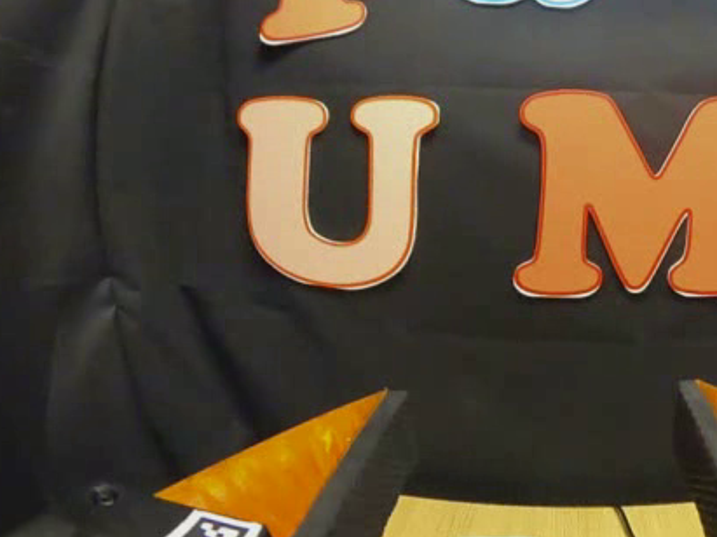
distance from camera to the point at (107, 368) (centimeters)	83
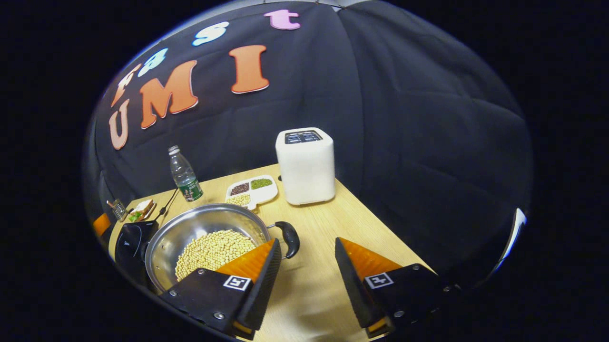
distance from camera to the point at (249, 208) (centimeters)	34
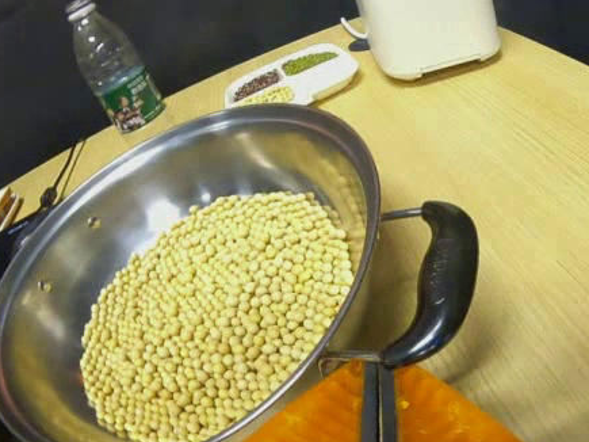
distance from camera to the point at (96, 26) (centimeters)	36
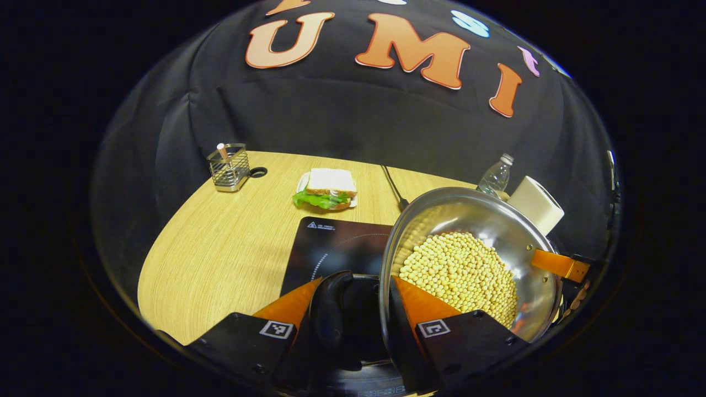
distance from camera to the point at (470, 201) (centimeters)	21
